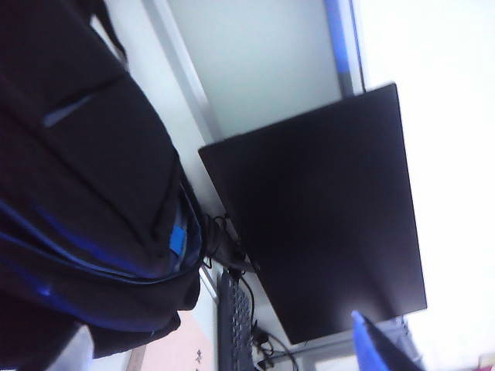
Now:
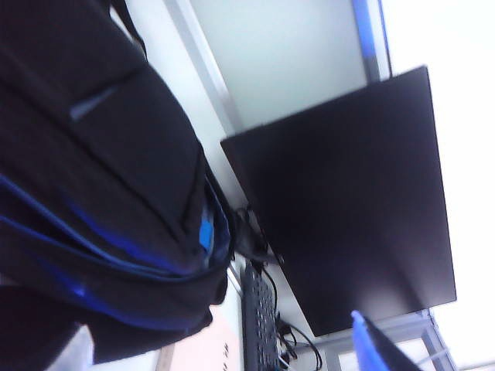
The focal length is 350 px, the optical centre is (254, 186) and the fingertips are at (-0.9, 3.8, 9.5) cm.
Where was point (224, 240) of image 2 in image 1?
[196, 246]
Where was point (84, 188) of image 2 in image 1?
[52, 193]
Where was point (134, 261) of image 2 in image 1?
[99, 263]
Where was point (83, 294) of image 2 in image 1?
[48, 295]
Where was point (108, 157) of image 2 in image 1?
[77, 163]
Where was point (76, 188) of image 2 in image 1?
[44, 192]
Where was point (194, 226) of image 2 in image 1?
[165, 232]
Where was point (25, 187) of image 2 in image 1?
out of view
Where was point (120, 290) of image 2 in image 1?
[85, 291]
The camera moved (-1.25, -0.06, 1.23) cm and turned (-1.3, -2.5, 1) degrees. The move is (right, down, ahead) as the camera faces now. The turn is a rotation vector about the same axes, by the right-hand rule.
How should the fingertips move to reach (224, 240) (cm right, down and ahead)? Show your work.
In image 1: (196, 246)
Lens distortion: small
With the camera's turn undone = (196, 246) rotated by (1.3, 2.5, -1) degrees = (213, 238)
Disparity in x = 213 - 224 = -11 px
Pixels from centre = 213 - 254 = -41 px
Depth = (focal length * move right - pixels from centre * move ahead) / disparity = (350 * (-1.25) - (-41) * 1.23) / (-11) = (-437.5 - (-50.43)) / (-11) = -387.07 / (-11) = 35.2 cm
Right of the camera = (x - centre x) * depth / focal length = (224 - 254) * 35.2 / 350 = -3.0 cm
Down from the camera = (y - centre y) * depth / focal length = (240 - 186) * 35.2 / 350 = 5.4 cm
From the fingertips = (right, down, depth) - fingertips = (-3.0, 5.4, 35.2) - (-0.9, 3.8, 9.5) = (-2.1, 1.6, 25.7) cm
Is that point where the fingertips would close? no
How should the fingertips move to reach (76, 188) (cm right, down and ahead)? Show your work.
In image 1: (44, 192)
Lens distortion: small
With the camera's turn undone = (44, 192) rotated by (1.3, 2.5, -1) degrees = (64, 187)
Disparity in x = 64 - 76 = -12 px
Pixels from centre = 64 - 254 = -190 px
Depth = (focal length * move right - pixels from centre * move ahead) / disparity = (350 * (-1.25) - (-190) * 1.23) / (-12) = (-437.5 - (-233.7)) / (-12) = -203.8 / (-12) = 17.0 cm
Right of the camera = (x - centre x) * depth / focal length = (76 - 254) * 17.0 / 350 = -8.6 cm
Down from the camera = (y - centre y) * depth / focal length = (188 - 186) * 17.0 / 350 = 0.1 cm
From the fingertips = (right, down, depth) - fingertips = (-8.6, 0.1, 17.0) - (-0.9, 3.8, 9.5) = (-7.7, -3.7, 7.5) cm
Is that point where the fingertips would close? no
